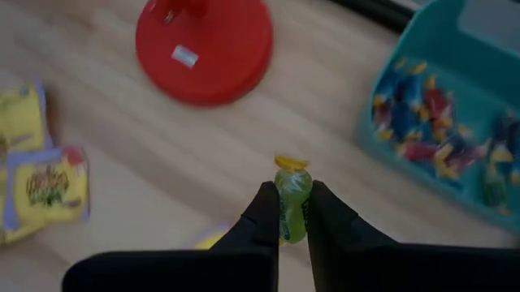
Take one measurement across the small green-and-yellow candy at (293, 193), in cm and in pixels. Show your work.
Actual size ≈ 3.4 cm
Edges: (293, 158), (293, 242)
Size in the image = 242 − 158 = 84 px
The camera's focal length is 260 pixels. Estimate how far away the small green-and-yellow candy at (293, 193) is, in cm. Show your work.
Distance from the camera = focal length × actual size / size in the image = 260 × 3.4 / 84 = 10.5 cm
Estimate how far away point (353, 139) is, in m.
0.271
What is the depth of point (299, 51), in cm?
28.9
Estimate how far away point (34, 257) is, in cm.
27.3
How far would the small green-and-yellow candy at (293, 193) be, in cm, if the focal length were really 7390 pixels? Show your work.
Distance from the camera = focal length × actual size / size in the image = 7390 × 3.4 / 84 = 299.1 cm
